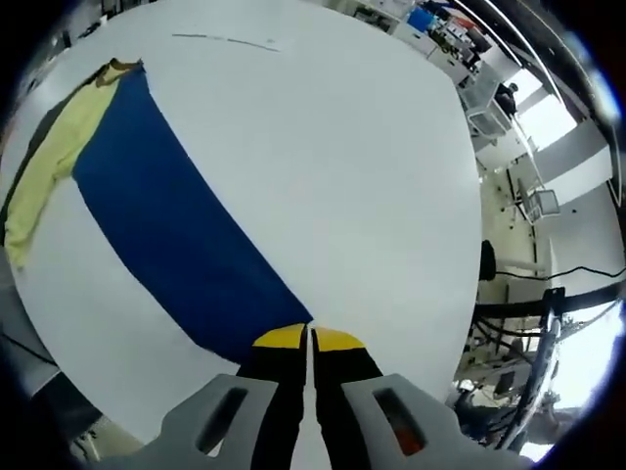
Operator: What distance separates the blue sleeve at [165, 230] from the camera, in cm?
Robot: About 14 centimeters.
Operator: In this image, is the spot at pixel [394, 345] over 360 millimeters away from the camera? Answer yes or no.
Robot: No
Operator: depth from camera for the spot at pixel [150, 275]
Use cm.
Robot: The camera is 13 centimeters from the spot at pixel [150, 275].
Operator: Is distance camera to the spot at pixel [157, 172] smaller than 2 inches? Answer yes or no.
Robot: No
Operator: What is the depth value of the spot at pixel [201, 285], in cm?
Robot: Around 14 centimeters.
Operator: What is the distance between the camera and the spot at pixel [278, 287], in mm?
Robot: I'd estimate 159 millimeters.
